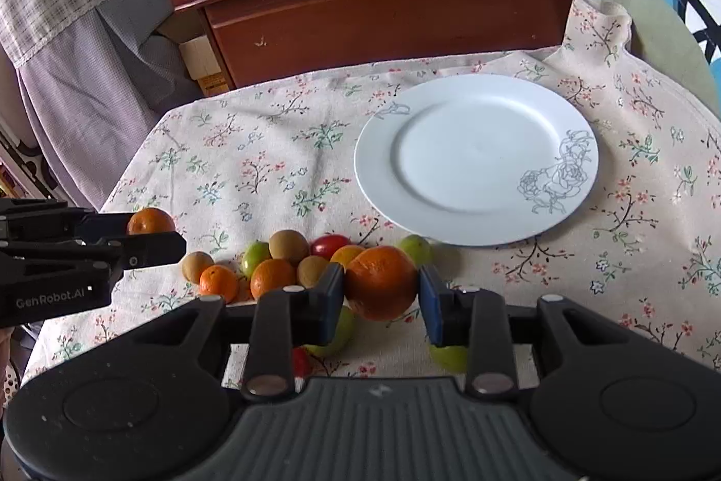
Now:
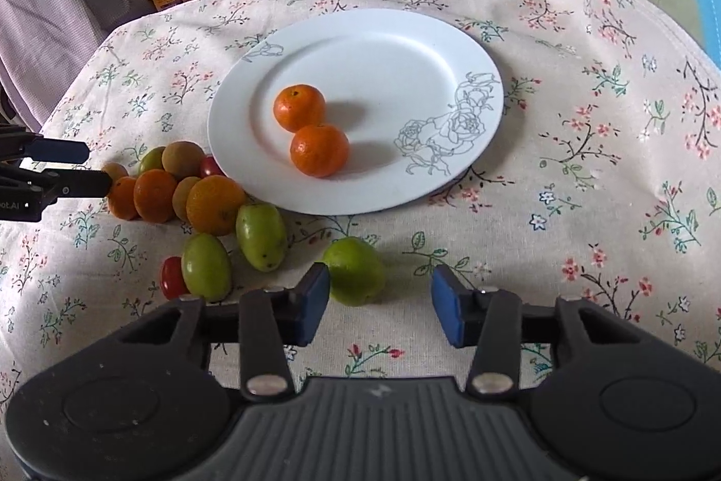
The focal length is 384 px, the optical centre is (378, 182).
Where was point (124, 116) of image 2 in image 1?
[195, 202]
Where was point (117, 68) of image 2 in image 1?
[177, 153]
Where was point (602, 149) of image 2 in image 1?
[643, 215]
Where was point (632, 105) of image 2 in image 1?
[664, 171]
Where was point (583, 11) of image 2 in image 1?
[614, 85]
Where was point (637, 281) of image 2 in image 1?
[680, 324]
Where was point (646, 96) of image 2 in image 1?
[675, 162]
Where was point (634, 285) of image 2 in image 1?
[678, 328]
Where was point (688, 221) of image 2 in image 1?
[718, 268]
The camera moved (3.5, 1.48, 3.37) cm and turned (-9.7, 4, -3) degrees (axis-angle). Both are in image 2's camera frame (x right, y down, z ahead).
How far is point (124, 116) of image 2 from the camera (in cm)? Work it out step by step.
Same point in image 1: (195, 202)
Lens distortion: too large to triangulate
Depth ≈ 29.7 cm
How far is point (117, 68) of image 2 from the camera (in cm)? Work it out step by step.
Same point in image 1: (177, 153)
Lens distortion: too large to triangulate
Depth ≈ 35.2 cm
